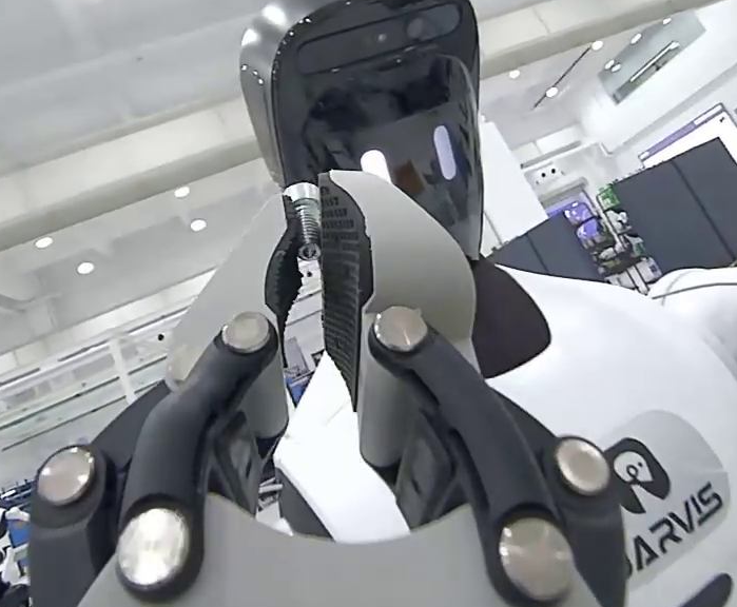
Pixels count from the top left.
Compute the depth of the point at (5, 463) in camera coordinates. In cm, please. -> 538.2 cm
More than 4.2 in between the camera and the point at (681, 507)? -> yes
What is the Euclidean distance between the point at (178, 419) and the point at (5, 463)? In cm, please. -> 672.7 cm
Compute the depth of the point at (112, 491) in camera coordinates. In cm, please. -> 7.4 cm
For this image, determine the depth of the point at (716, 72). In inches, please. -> 194.3 in
